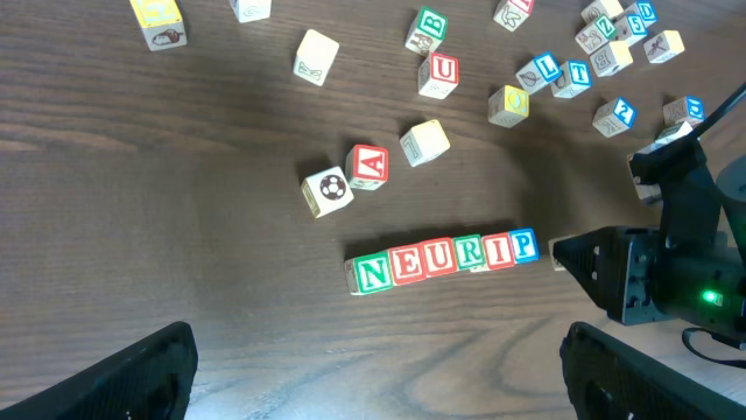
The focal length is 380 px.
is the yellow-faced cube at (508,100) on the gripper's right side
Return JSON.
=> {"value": true}
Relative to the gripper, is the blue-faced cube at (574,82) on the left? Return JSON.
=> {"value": false}
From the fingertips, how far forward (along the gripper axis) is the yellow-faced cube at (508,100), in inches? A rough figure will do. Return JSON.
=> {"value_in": 13}
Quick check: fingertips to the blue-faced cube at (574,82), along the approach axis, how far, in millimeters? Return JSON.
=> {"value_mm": 374}
